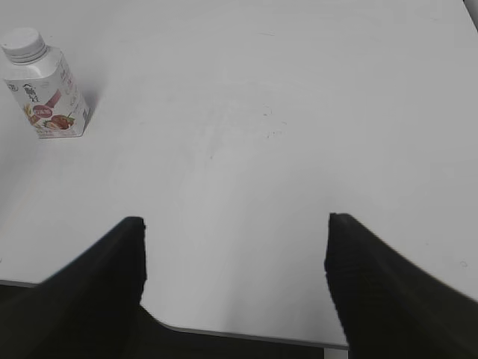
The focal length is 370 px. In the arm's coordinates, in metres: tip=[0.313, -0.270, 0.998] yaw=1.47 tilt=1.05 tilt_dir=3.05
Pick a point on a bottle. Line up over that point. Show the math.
Bottle: pixel (47, 89)
Spot straight below the gripper: (239, 355)
Error right in the image ≈ -0.191 m
Error up in the image ≈ 0.238 m
Image right, in the arm's axes = (cos(yaw), sin(yaw)) = (cos(1.47), sin(1.47)) = (0.101, 0.995)
Image up, in the arm's axes = (-sin(yaw), cos(yaw)) = (-0.995, 0.101)
Move = error right × image right + error up × image up = -0.191 × (0.101, 0.995) + 0.238 × (-0.995, 0.101) = (-0.256, -0.166) m
New position = tip + move = (0.313, -0.270) + (-0.256, -0.166) = (0.057, -0.436) m
Length of the move = √((-0.256)² + (-0.166)²) = 0.305 m
Lined up before the move (within 0.02 m)? 0.305 ≥ 0.02, so no
